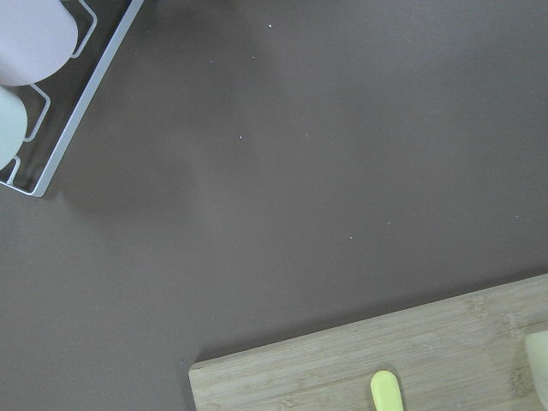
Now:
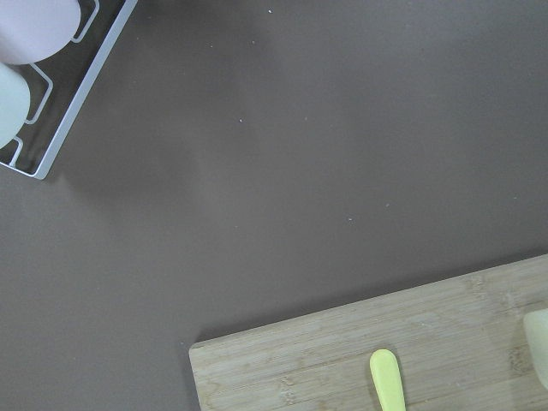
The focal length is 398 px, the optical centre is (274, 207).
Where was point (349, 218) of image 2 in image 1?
[350, 237]
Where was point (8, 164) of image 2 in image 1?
[5, 183]
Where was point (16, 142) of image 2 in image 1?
[14, 161]
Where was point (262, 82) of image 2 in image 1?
[262, 98]
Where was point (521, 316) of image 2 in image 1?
[523, 337]
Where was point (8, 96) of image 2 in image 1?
[4, 119]
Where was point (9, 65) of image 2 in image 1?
[7, 87]
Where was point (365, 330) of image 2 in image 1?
[366, 351]
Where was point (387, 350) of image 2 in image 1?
[388, 371]
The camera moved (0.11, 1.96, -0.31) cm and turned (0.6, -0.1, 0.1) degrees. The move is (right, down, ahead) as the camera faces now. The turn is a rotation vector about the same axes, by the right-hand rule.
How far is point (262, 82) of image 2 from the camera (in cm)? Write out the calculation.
Same point in image 1: (262, 98)
Lens distortion: small
With the camera's turn undone = (262, 98) rotated by (-0.6, 0.1, -0.1) degrees = (263, 102)
Parallax in y = 102 − 82 = 20 px
Pixels from centre = 102 − 207 = -105 px
Depth = (focal length × move down − pixels from centre × move ahead) / parallax = (398 × 1.96 − (-105) × (-0.31)) / 20 = (780.08 − 32.55) / 20 = 747.53 / 20 = 37.4 cm
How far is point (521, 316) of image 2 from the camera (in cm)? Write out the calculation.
Same point in image 1: (523, 337)
Lens distortion: small
With the camera's turn undone = (523, 337) rotated by (-0.6, 0.1, -0.1) degrees = (525, 341)
Parallax in y = 341 − 316 = 25 px
Pixels from centre = 341 − 207 = 134 px
Depth = (focal length × move down − pixels from centre × move ahead) / parallax = (398 × 1.96 − 134 × (-0.31)) / 25 = (780.08 − (-41.54)) / 25 = 821.62 / 25 = 32.9 cm
